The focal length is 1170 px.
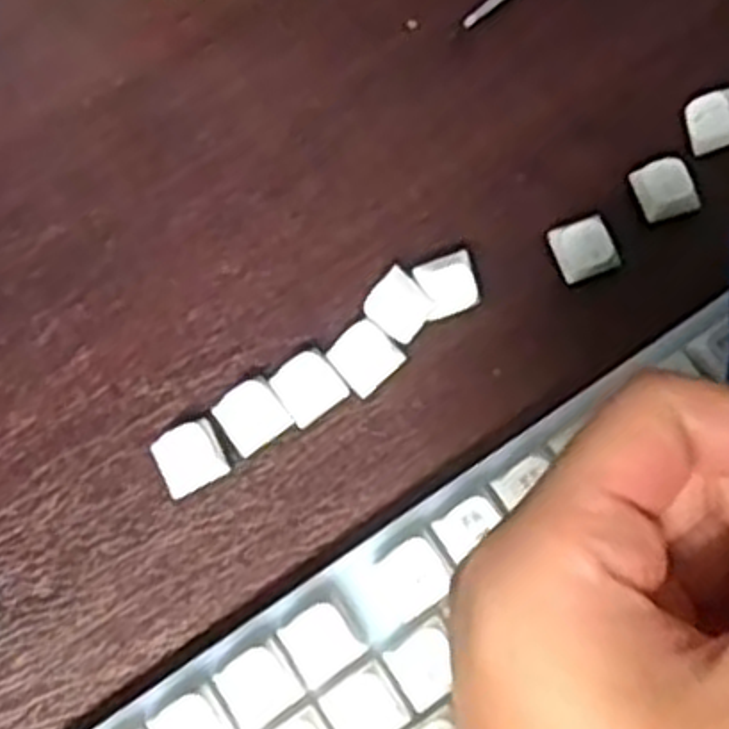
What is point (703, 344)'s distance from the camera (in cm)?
31.9

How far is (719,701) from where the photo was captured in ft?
0.589

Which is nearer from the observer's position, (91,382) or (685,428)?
(685,428)

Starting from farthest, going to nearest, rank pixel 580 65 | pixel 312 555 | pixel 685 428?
pixel 580 65 → pixel 312 555 → pixel 685 428

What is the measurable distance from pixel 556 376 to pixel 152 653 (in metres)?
0.135

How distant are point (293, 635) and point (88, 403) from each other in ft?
0.308

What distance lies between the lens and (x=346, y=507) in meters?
0.337

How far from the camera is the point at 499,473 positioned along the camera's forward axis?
0.316m

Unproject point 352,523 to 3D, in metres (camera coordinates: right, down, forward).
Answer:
(-0.003, 0.044, 0.336)

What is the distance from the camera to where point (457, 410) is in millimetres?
343

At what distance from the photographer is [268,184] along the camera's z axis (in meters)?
0.361

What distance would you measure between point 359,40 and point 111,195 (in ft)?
0.307

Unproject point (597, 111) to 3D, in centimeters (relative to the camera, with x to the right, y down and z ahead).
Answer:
(7.5, -8.1, 36.8)

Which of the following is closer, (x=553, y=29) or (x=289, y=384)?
(x=289, y=384)

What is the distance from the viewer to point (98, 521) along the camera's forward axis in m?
0.340

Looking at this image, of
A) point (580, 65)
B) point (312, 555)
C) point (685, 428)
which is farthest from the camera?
point (580, 65)

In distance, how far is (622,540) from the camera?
18.9 cm

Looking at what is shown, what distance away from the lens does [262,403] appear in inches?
13.32

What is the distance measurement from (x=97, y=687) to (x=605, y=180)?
20.7 centimetres

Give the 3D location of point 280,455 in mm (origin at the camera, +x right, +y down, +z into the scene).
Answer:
(-23, 25, 340)

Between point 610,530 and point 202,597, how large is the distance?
0.559ft

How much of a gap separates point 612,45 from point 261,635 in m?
0.214
